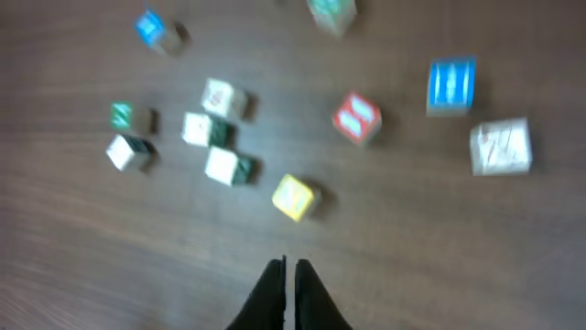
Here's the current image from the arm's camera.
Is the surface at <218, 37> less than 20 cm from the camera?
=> no
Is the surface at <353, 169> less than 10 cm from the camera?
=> no
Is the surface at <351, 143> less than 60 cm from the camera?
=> yes
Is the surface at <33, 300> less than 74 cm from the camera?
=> yes
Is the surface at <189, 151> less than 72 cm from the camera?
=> yes
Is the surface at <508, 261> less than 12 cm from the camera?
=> no
